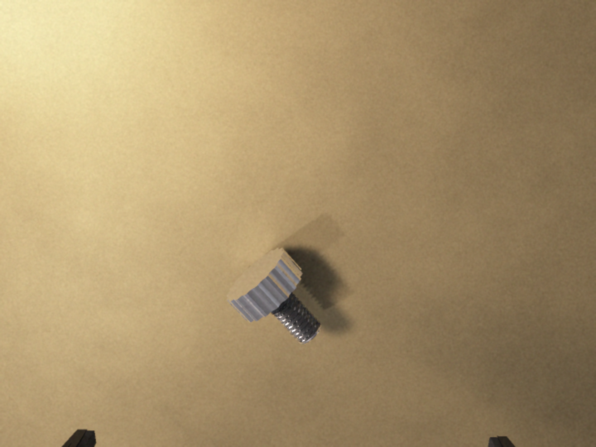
Closer to the TCP: the bolt at 271,291 or the surface at 297,236?
A: the surface at 297,236
B: the bolt at 271,291
-> B
Can you confirm the surface at 452,106 lies to the right of the end effector?
A: Yes
B: No
-> A
gripper has to go left to reach the surface at 145,72?
A: Yes
B: No
-> A
What depth would a depth sensor at the camera report for the surface at 452,106?
A: 58.7 cm
B: 37.3 cm
C: 23.6 cm
-> C
Tell me the along-axis distance from the gripper's tips to the surface at 145,72.
A: 30.0 cm
B: 6.9 cm
C: 14.4 cm
D: 62.6 cm
-> C
